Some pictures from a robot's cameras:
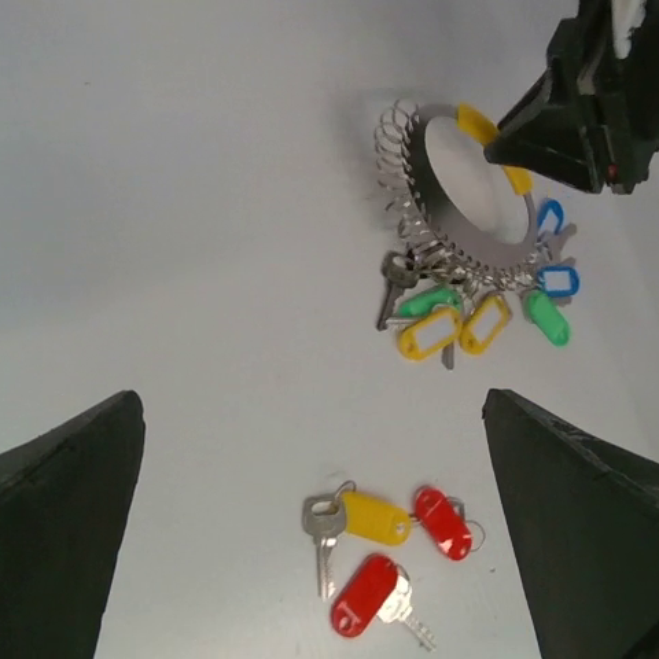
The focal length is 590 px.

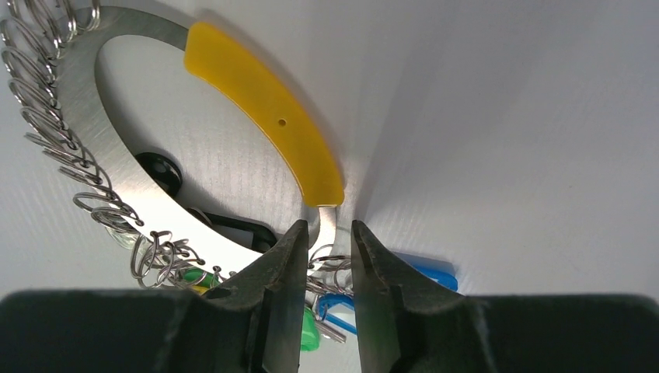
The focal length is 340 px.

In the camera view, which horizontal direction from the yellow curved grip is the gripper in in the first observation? left
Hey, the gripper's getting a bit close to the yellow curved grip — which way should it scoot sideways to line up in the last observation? left
